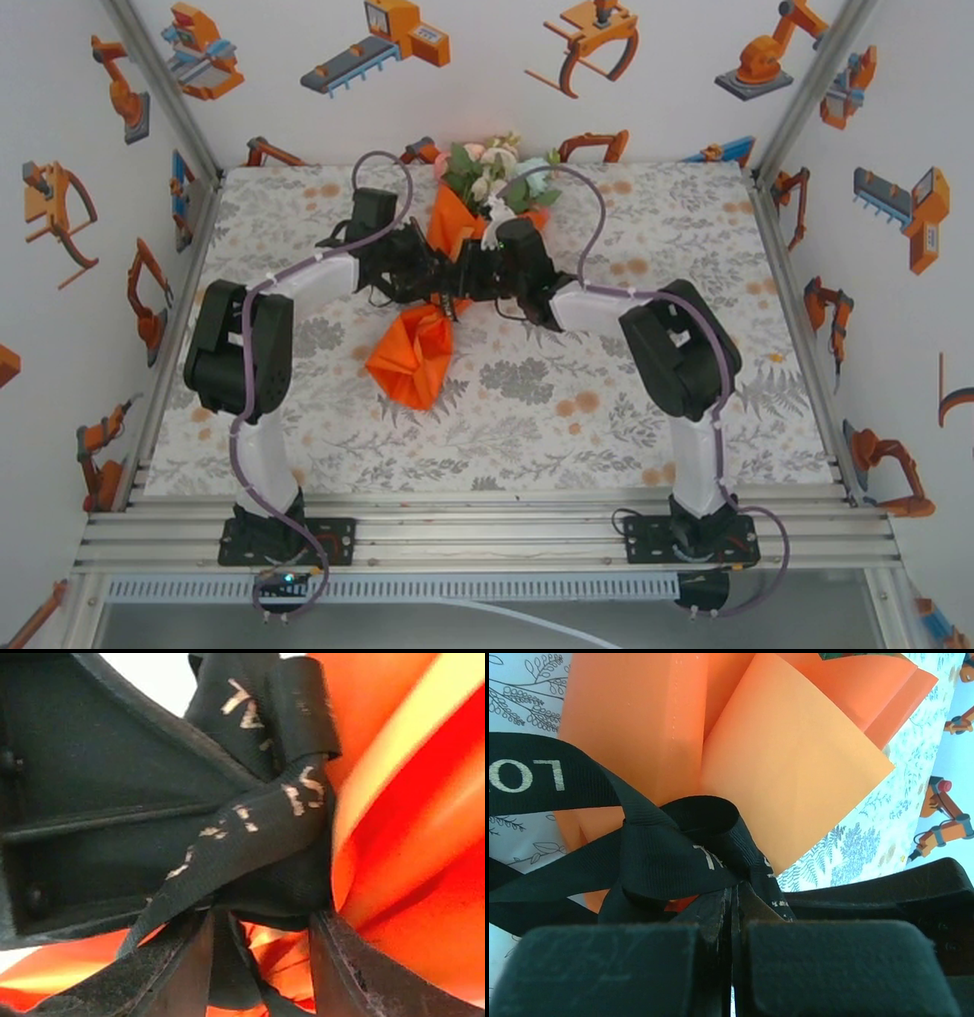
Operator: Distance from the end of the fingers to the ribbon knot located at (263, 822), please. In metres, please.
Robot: I estimate 0.037 m.
